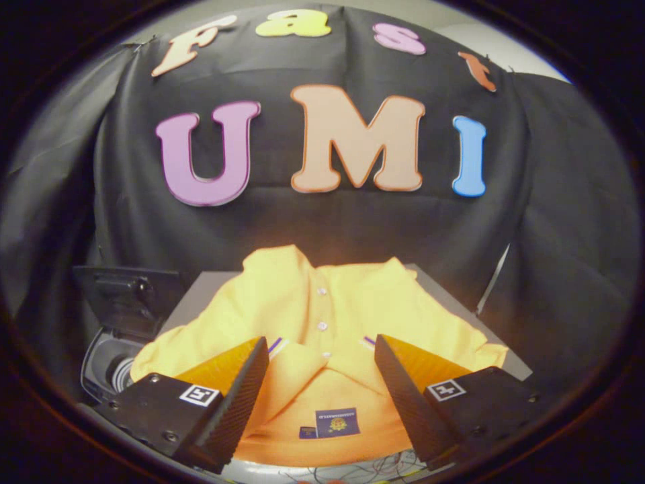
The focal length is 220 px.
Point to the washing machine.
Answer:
(108, 356)

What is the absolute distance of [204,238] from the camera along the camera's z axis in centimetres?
56.8

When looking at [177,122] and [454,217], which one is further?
[454,217]

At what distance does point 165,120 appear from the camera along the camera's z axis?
39.2 centimetres

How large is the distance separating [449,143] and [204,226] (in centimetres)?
75.8

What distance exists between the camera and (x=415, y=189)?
0.56m

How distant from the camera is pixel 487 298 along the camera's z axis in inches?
32.77

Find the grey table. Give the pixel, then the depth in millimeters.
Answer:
(195, 289), 274 millimeters

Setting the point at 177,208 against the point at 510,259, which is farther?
the point at 510,259

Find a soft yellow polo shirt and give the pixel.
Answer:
(320, 316)

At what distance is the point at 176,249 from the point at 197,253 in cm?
7.6

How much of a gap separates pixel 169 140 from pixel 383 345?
67.8cm

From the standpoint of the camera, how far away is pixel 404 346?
0.12 m

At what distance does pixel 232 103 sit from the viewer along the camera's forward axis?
0.41 meters

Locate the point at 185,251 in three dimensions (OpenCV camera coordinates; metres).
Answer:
(-0.416, 0.029, 0.578)

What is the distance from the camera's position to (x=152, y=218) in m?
0.52

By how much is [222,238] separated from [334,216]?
0.32 m

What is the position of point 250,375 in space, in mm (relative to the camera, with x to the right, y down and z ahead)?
(-39, 82, 93)

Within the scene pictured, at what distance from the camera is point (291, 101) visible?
43.2cm

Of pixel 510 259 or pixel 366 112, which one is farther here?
pixel 510 259
